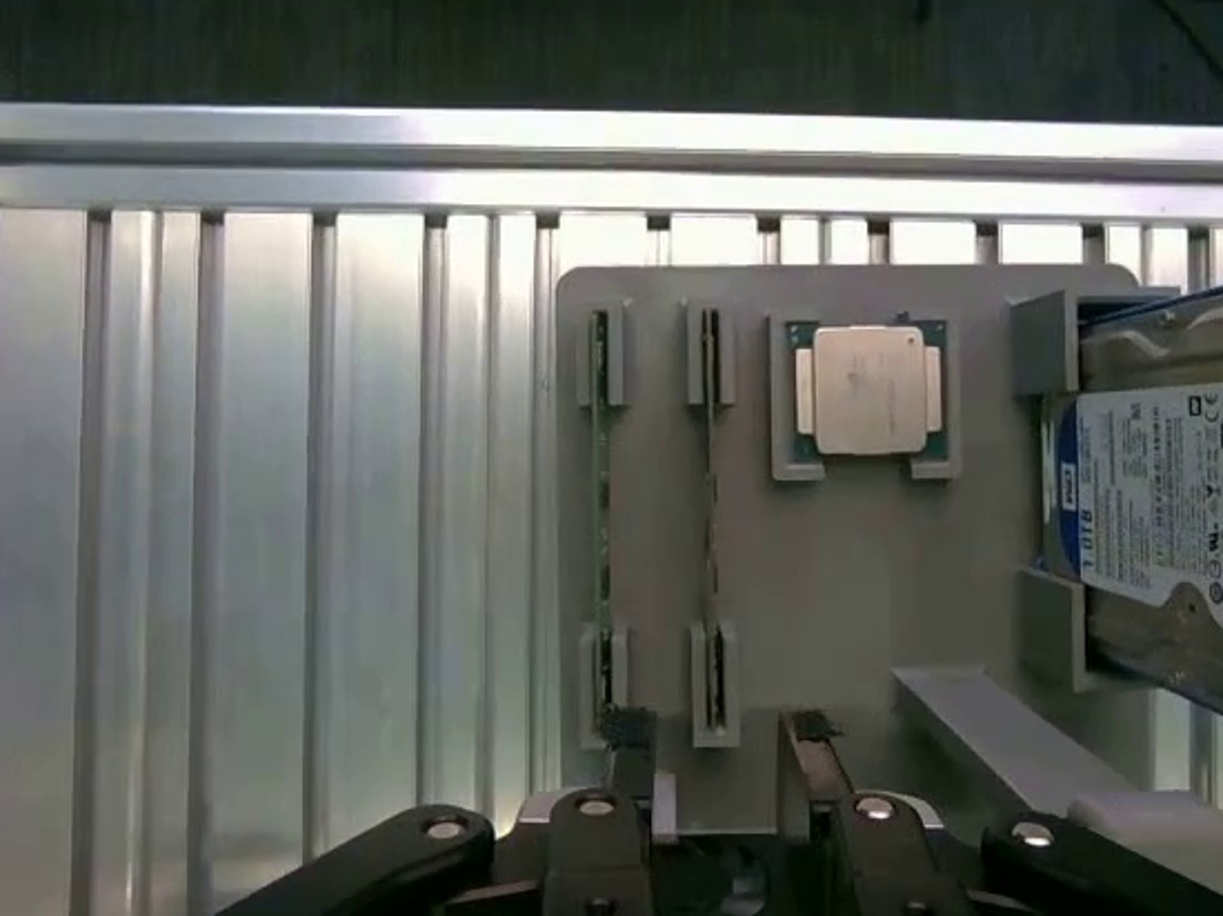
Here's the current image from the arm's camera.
What depth does the camera see the square silver processor near (x=870, y=367) at?
12 inches

Does the square silver processor near (x=870, y=367) fit in 0.79 inches of space side to side?
No

